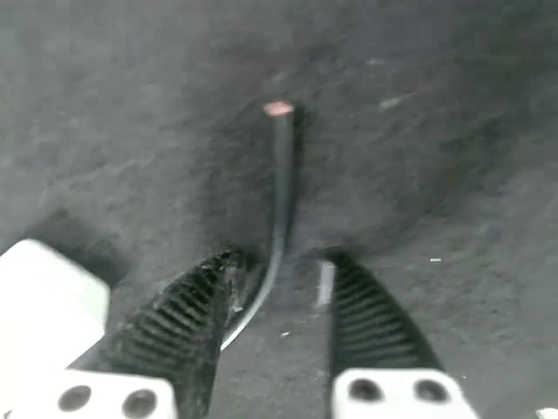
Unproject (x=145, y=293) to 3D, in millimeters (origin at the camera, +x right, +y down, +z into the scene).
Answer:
(-39, 27, 121)

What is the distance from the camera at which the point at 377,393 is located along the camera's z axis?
0.250 feet

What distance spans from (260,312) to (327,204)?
4.6 cm

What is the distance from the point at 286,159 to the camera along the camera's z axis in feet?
0.32

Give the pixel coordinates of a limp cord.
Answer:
[281,175]

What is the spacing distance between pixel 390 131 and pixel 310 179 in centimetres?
2.2

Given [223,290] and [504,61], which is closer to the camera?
[504,61]

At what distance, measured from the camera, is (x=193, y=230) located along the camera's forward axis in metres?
0.11

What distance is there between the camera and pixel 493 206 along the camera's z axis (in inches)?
4.25

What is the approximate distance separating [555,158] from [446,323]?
64 mm

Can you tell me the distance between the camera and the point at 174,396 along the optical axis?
77 millimetres

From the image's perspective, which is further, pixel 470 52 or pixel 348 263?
pixel 348 263

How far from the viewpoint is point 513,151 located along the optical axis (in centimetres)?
9.8

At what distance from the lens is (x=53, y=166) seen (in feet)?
0.31

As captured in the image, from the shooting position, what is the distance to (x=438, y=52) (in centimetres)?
8.4

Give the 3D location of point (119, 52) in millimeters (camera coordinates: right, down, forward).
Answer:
(-31, -31, 81)

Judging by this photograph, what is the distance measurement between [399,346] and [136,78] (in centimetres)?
8.1
